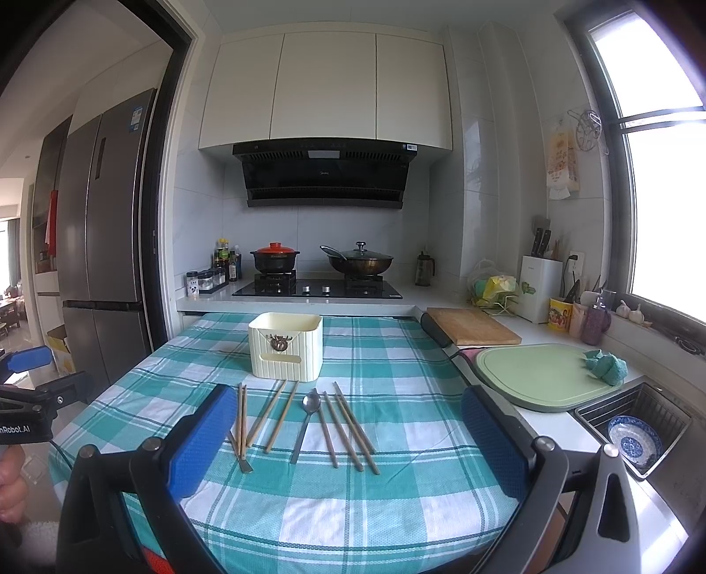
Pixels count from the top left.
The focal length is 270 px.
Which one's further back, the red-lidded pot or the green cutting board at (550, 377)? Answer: the red-lidded pot
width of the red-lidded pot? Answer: 20.4cm
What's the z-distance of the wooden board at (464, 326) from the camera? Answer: 75.9cm
